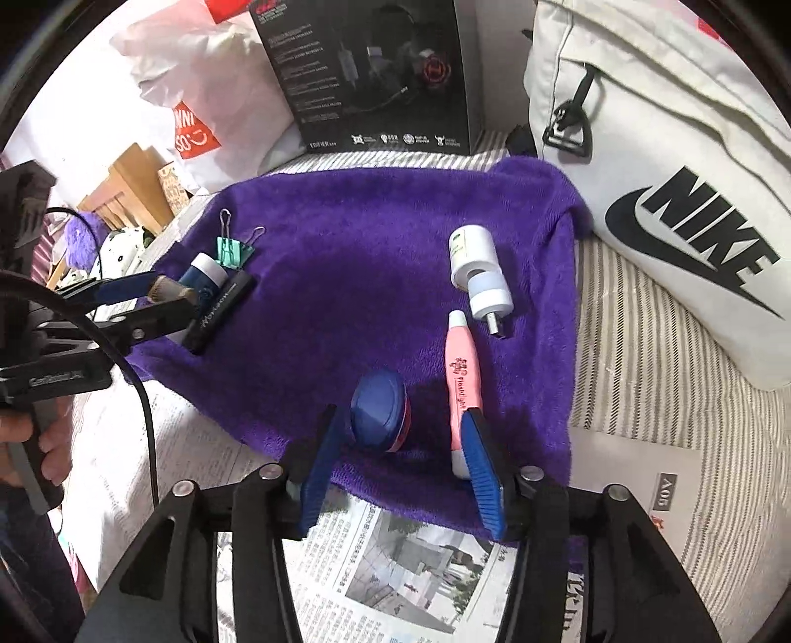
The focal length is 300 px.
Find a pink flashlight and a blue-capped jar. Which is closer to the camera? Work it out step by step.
Pink flashlight: at (462, 376), depth ≈ 14.6 cm
Blue-capped jar: at (381, 411), depth ≈ 12.3 cm
Compare the depths: 12.3 < 14.6
Answer: blue-capped jar
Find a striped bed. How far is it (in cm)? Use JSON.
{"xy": [643, 356], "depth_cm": 14.6}
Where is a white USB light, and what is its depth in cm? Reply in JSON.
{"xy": [480, 277], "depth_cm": 15.9}
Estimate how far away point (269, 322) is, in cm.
20.3
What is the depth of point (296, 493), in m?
0.07
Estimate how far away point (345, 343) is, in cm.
18.3
